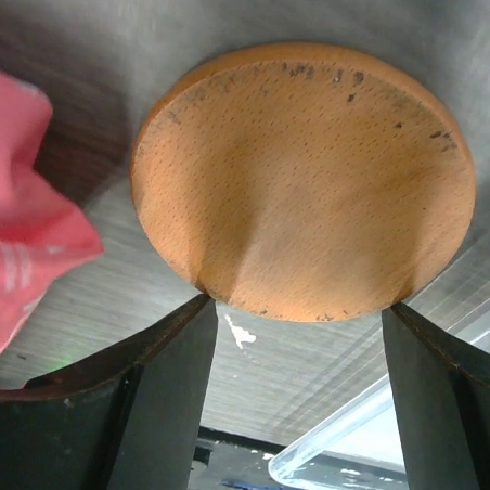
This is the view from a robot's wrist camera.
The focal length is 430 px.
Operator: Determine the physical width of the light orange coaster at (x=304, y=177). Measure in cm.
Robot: Something like 8.3 centimeters.
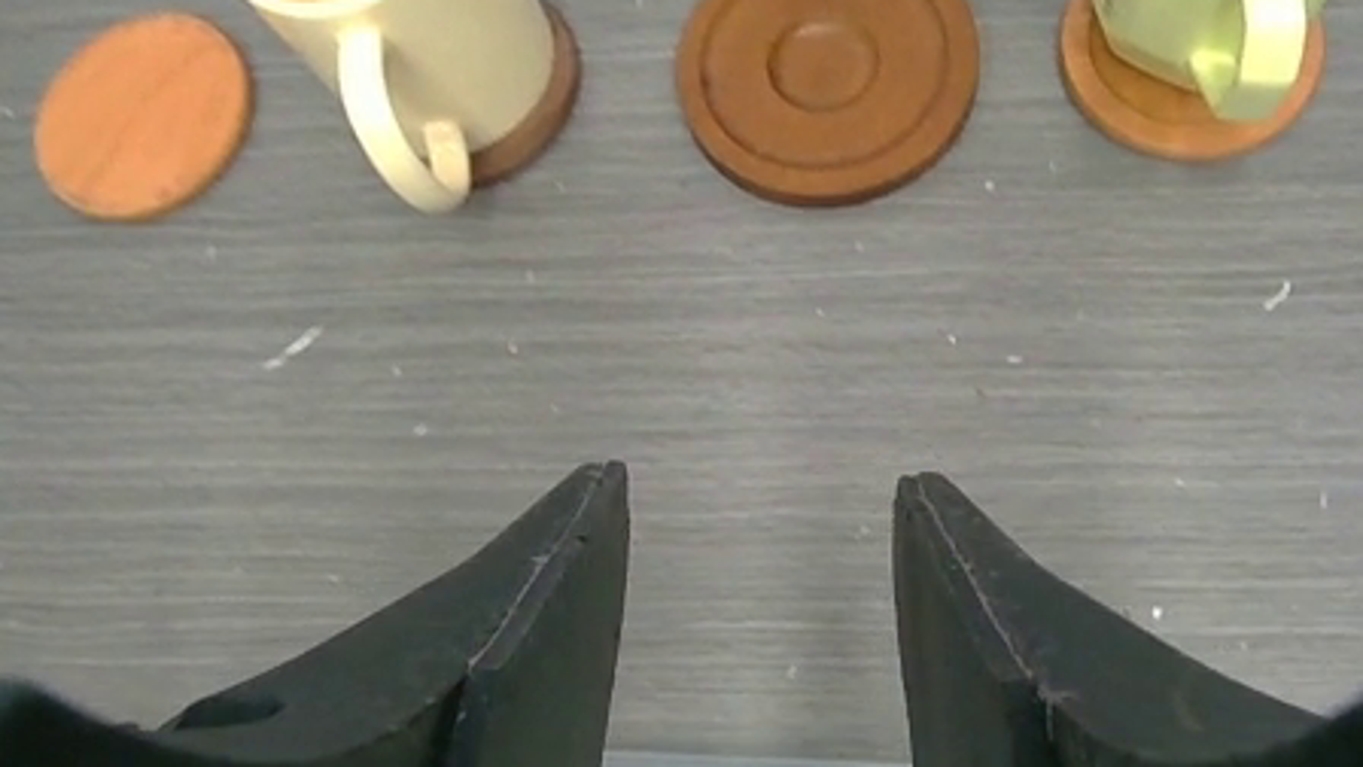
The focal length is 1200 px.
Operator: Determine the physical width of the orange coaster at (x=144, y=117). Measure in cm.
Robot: Something like 8.9 centimeters.
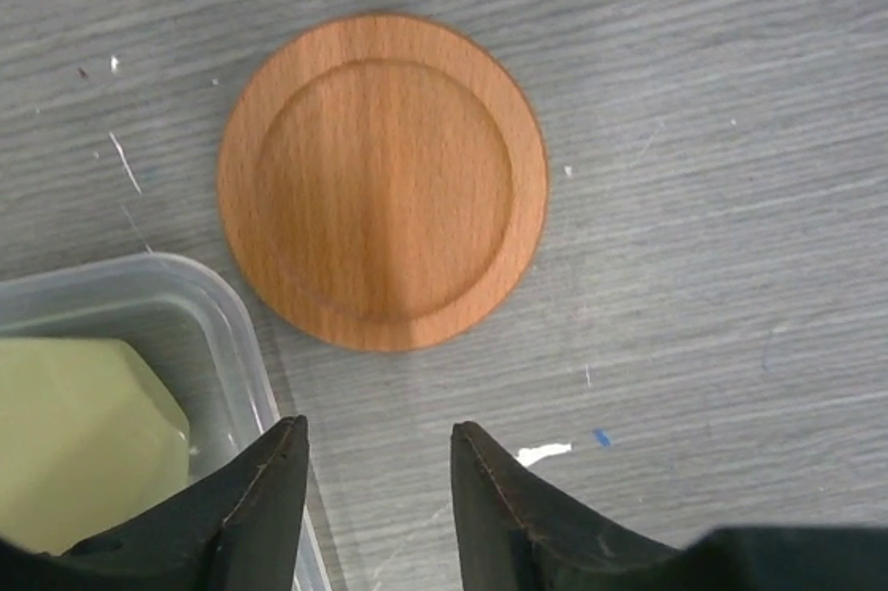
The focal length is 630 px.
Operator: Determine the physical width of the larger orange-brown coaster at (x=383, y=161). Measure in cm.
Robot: Something like 8.8 centimeters.
